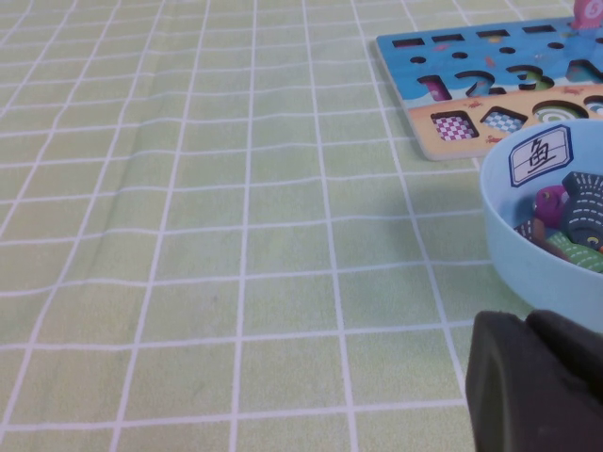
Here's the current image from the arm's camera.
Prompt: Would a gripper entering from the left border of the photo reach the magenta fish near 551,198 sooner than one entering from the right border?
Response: No

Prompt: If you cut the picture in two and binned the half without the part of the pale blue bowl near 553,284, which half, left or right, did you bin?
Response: Left

